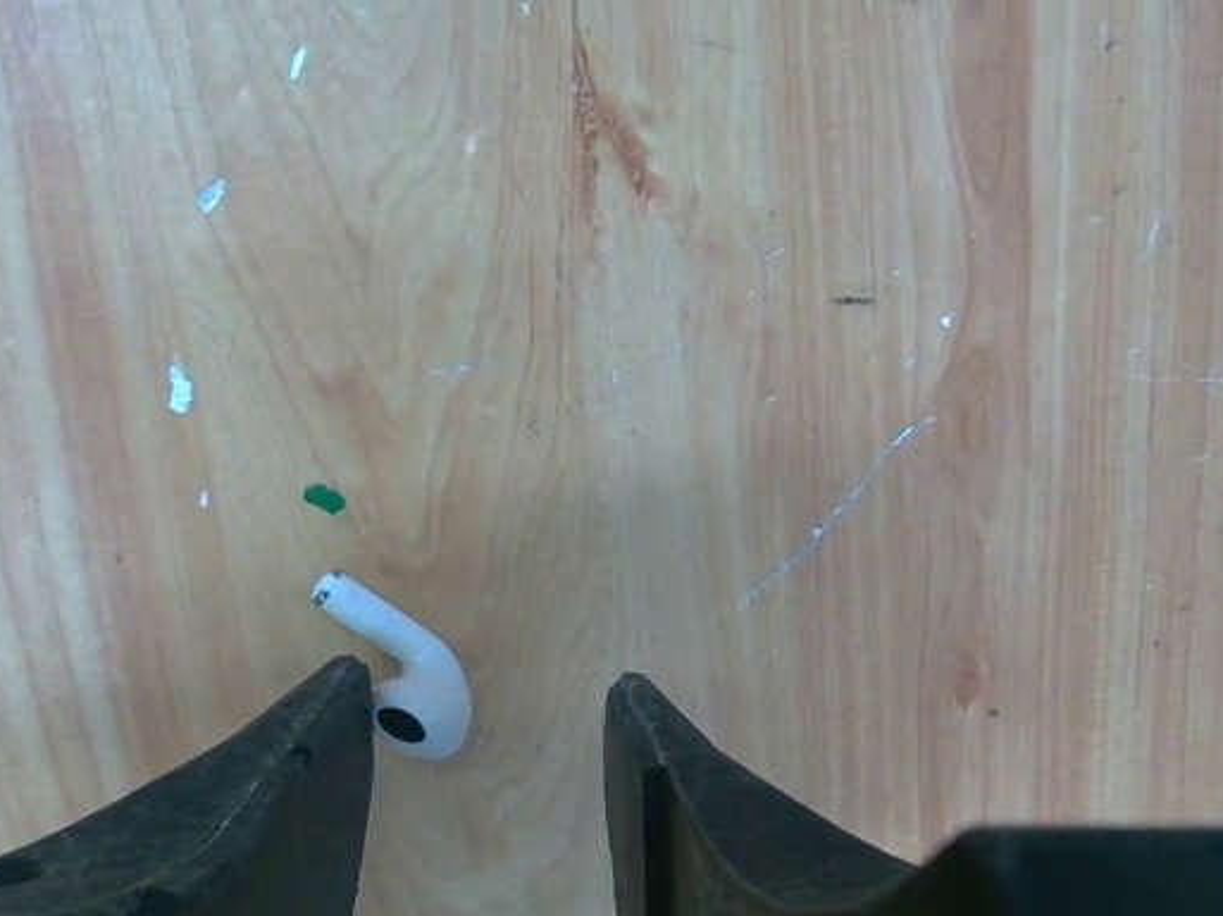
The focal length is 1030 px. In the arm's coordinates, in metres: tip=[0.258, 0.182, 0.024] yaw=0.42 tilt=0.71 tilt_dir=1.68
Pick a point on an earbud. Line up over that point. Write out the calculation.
Earbud: pixel (420, 697)
Going straight down, the gripper lands at: (470, 667)
Error right in the picture ~ -0.008 m
Error up in the picture ~ -0.004 m
Picture right, in the arm's axes = (cos(yaw), sin(yaw)) = (cos(0.42), sin(0.42)) = (0.913, 0.408)
Picture up, in the arm's axes = (-sin(yaw), cos(yaw)) = (-0.408, 0.913)
Move = error right * picture right + error up * picture up = -0.008 * (0.913, 0.408) + (-0.004) * (-0.408, 0.913) = (-0.006, -0.007) m
Goal = tip + move = (0.258, 0.182) + (-0.006, -0.007) = (0.252, 0.175) m
Distance to move = sqrt((-0.006)**2 + (-0.007)**2) = 0.009 m
Lined up already (within 0.02 m)? 0.009 < 0.02, so yes
